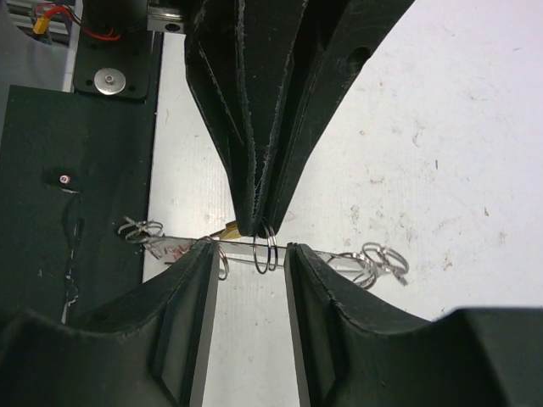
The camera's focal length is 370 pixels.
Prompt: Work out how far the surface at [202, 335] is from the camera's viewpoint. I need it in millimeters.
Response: 120 mm.

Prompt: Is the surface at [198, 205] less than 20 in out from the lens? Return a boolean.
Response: True

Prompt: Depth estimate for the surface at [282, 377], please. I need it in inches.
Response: 14.4 in.

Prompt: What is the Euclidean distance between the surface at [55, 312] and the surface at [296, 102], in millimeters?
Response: 302 mm.

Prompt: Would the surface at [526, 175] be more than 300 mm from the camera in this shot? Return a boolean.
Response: True

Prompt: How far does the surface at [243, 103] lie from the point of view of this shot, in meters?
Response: 0.114 m.

